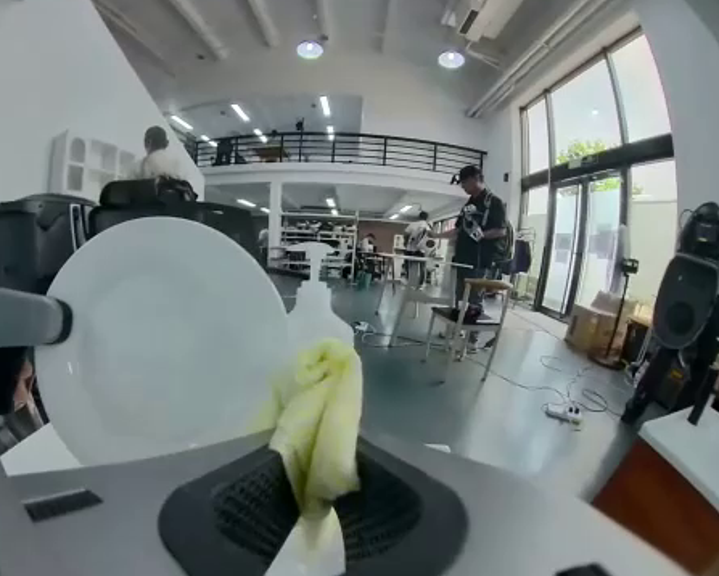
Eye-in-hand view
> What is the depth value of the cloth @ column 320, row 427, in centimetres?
I'd say 8.2 cm.
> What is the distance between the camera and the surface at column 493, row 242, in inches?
Around 74.8 in.
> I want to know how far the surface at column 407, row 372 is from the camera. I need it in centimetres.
Its depth is about 162.9 cm.
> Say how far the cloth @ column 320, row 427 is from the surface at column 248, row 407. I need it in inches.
Somewhere around 2.2 in.
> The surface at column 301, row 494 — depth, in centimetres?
7.6 cm.
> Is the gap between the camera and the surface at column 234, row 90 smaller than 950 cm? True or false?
true
